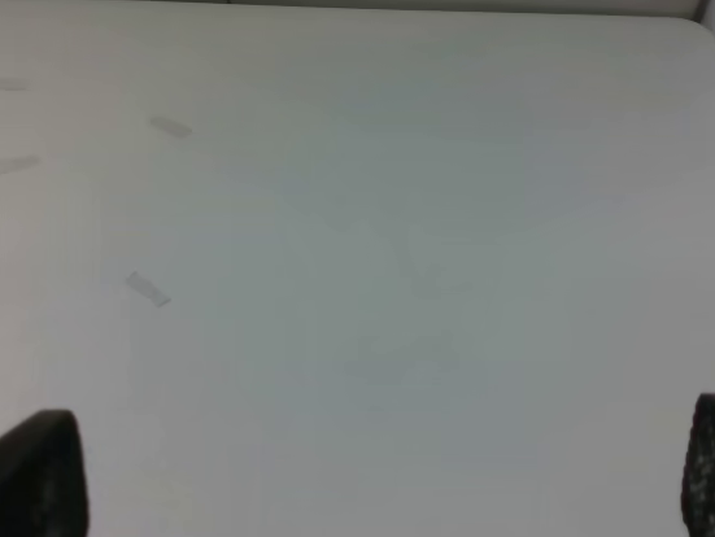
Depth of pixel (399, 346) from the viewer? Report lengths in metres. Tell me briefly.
That's 0.441 meters.
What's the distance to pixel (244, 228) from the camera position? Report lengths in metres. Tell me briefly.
The depth is 0.493 meters.
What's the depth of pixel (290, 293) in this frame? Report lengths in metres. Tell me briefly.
Roughly 0.461 meters from the viewpoint.
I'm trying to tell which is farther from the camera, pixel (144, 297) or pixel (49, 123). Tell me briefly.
I'd go with pixel (49, 123).
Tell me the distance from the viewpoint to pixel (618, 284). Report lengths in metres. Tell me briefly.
Maybe 0.479 meters.
